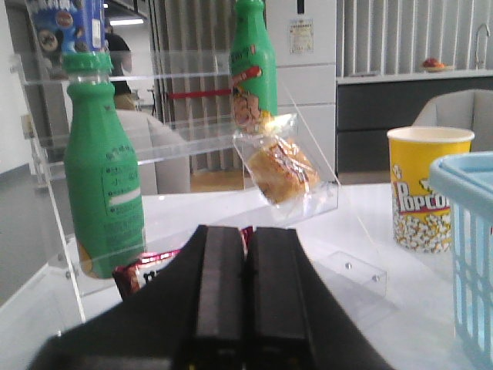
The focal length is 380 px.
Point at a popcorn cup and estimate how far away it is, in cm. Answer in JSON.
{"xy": [420, 210], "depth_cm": 57.0}
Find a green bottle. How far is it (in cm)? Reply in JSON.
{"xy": [102, 169], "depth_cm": 34.0}
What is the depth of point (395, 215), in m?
0.613
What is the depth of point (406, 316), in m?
0.443
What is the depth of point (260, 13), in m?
0.523
